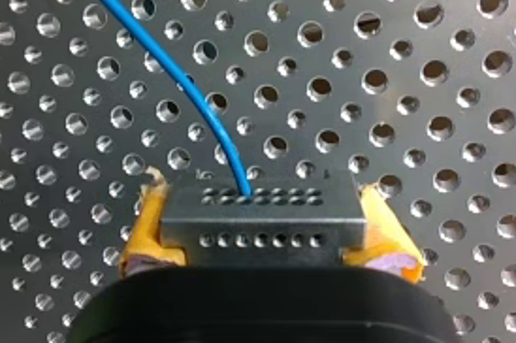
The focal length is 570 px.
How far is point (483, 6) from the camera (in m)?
0.193
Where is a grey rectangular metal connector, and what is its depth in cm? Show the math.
Location: (290, 225)
Opposite edges: (162, 218), (364, 218)
Size in pixels = 364 − 162 = 202 px
True size ≈ 4.0 cm
Depth = focal length × true size ÷ size in pixels = 570 × 4.0 ÷ 202 = 11.3 cm
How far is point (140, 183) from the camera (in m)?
0.234
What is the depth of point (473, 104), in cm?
19.8
